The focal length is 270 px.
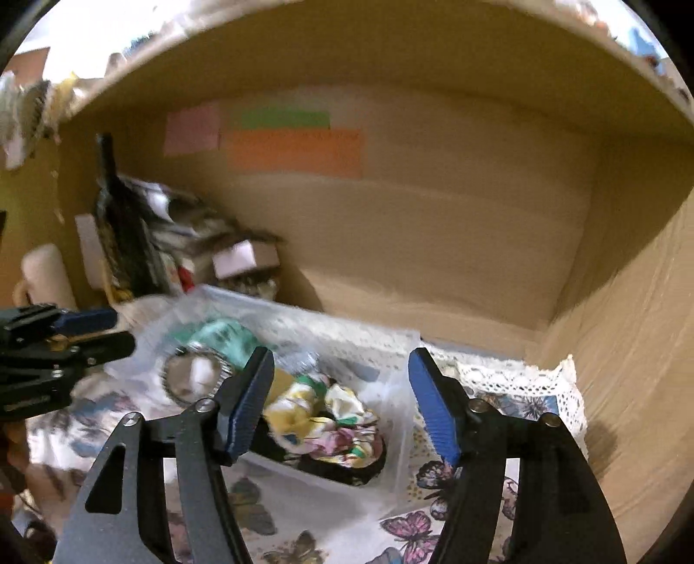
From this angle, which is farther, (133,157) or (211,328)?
(133,157)

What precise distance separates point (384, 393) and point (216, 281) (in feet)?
0.918

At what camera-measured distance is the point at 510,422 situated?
2.65 inches

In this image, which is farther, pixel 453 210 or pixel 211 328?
pixel 453 210

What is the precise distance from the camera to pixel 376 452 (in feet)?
0.524

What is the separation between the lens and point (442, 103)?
247 millimetres

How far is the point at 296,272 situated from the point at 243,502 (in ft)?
1.082

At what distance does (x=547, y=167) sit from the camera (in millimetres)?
233

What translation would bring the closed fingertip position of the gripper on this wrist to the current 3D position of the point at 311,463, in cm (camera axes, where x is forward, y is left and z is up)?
(0.8, 1.9, -7.0)

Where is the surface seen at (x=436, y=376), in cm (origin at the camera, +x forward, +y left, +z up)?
(9.2, -3.6, -3.3)

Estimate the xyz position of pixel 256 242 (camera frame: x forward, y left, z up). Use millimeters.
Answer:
(353, 116, 62)

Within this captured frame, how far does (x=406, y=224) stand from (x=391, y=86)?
0.602 feet

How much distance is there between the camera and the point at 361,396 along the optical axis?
26.6cm

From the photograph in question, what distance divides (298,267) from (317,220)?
3.26 inches

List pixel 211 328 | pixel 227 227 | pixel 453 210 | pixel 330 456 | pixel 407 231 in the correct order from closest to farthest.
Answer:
pixel 330 456
pixel 211 328
pixel 453 210
pixel 407 231
pixel 227 227

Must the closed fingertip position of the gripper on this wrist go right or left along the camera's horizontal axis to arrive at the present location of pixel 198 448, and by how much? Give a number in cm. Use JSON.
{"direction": "left", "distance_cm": 3.9}

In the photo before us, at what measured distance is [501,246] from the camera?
30.2 centimetres

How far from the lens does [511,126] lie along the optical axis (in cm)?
22.9

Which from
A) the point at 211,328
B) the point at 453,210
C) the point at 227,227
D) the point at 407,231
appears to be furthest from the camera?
the point at 227,227

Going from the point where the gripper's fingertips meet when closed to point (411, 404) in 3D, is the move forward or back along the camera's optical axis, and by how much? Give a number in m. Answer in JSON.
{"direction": "forward", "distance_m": 0.049}

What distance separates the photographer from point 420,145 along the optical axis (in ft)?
0.924

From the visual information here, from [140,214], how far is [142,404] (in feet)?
0.845

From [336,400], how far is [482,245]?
0.866 feet

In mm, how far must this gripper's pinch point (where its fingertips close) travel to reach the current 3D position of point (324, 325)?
136

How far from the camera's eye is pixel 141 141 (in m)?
0.383

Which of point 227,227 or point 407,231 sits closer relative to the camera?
point 407,231

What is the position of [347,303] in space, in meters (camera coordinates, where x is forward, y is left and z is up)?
(0.414, -0.011, -0.023)
